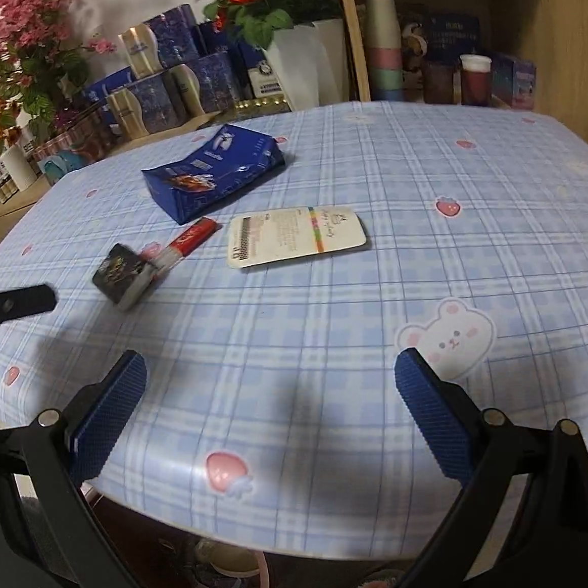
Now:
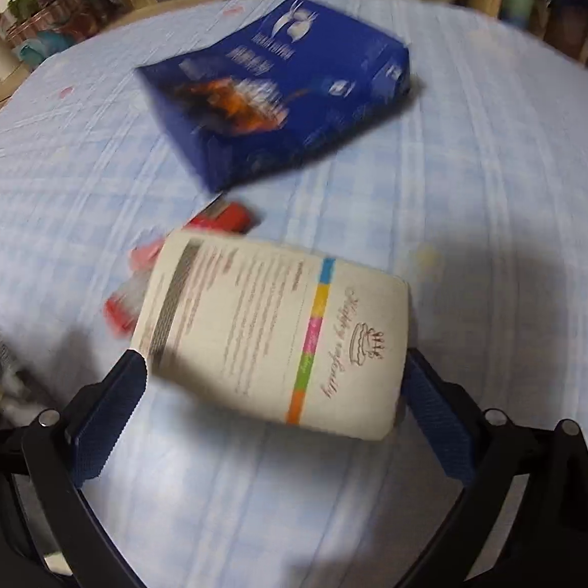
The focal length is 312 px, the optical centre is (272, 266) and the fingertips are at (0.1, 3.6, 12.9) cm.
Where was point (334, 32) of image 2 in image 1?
[243, 140]
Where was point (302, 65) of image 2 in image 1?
[226, 162]
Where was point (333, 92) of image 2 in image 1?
[239, 170]
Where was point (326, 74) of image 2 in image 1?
[237, 164]
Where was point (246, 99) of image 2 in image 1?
[198, 181]
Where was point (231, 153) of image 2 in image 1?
[187, 197]
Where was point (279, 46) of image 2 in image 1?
[217, 154]
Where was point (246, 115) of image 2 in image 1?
[197, 186]
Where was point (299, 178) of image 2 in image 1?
[221, 210]
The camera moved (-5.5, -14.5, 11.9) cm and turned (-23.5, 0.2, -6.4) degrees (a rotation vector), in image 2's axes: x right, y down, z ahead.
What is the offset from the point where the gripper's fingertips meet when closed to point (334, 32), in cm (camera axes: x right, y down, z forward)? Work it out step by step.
Match in image 1: (243, 140)
Lens distortion: too large to triangulate
Depth by eye ≈ 16.1 cm
Right of the camera ≈ 4.2 cm
Down from the camera ≈ -15.5 cm
From the fingertips = (right, down, depth) - fingertips = (4.2, -15.5, 16.1) - (0.1, 3.6, 12.9) = (4.1, -19.1, 3.2) cm
Between the fingers? no
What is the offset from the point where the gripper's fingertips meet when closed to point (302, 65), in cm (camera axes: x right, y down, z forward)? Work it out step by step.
Match in image 1: (226, 162)
Lens distortion: too large to triangulate
Depth by eye ≈ 17.2 cm
Right of the camera ≈ 2.0 cm
Down from the camera ≈ -13.1 cm
From the fingertips = (right, down, depth) - fingertips = (2.0, -13.1, 17.2) - (0.1, 3.6, 12.9) = (1.9, -16.7, 4.3) cm
Between the fingers? no
